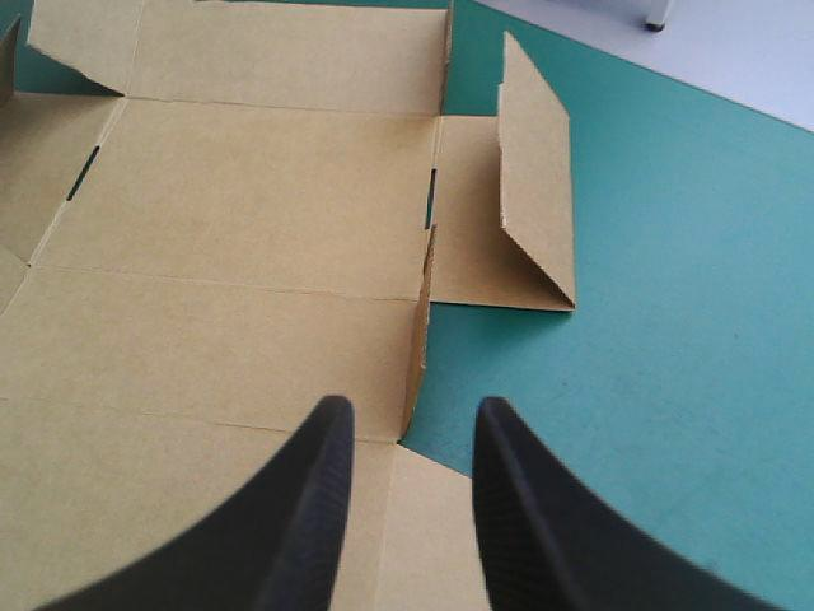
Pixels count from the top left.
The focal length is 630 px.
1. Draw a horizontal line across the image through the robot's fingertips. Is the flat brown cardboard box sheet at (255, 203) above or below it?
Above
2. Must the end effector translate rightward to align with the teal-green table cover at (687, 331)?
Yep
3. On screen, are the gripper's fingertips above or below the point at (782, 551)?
Above
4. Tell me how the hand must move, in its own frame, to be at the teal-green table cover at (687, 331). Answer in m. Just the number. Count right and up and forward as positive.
[0.178, -0.103, 0.264]
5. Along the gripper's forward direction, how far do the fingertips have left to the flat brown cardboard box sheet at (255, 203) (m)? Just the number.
0.360
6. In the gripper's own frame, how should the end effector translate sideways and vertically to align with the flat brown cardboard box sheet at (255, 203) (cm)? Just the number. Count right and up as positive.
[-11.6, -4.3]
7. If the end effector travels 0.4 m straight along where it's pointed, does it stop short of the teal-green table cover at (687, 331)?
Nope
